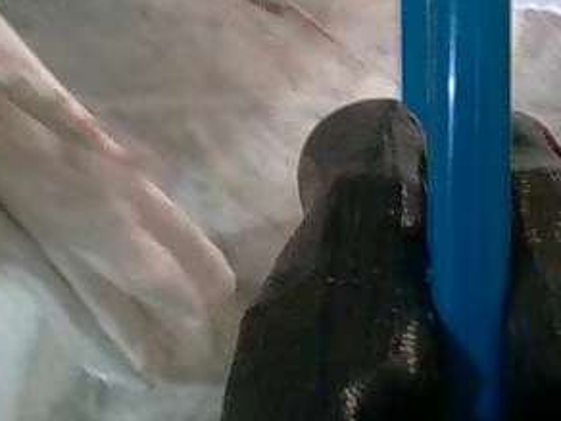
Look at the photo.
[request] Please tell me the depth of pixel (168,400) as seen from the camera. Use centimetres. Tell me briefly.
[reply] From where the picture was taken, pixel (168,400) is about 73.7 centimetres away.
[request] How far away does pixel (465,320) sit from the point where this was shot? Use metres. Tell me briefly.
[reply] Along the camera's viewing axis, pixel (465,320) is 0.061 metres out.
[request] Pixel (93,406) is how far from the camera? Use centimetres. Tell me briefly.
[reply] Pixel (93,406) is at a depth of 73.9 centimetres.
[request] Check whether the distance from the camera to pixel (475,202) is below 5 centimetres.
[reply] no
